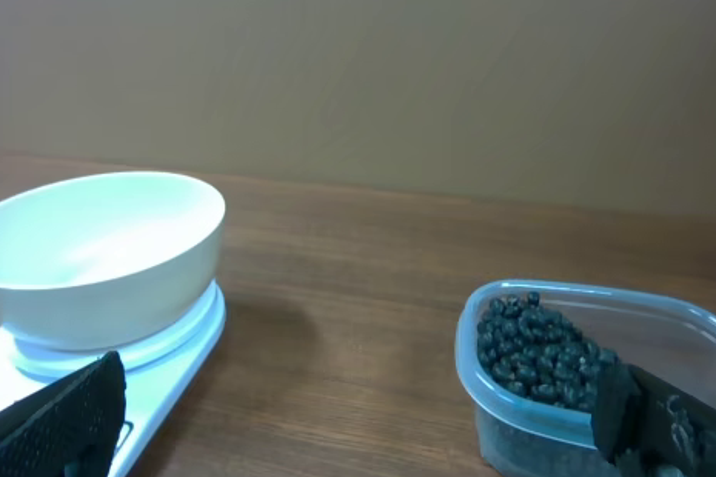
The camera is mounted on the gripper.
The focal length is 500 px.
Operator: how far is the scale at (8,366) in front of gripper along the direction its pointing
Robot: Around 0.172 meters forward.
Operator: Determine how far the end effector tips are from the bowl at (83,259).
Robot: The bowl at (83,259) is 0.371 meters away.
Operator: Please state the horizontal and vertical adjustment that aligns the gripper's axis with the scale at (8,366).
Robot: It's 0.232 meters left and 0.156 meters down.
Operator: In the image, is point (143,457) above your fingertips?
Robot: No.
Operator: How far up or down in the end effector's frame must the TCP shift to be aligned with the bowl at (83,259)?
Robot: Shift 0.131 meters down.
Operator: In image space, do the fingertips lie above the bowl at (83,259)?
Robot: No.
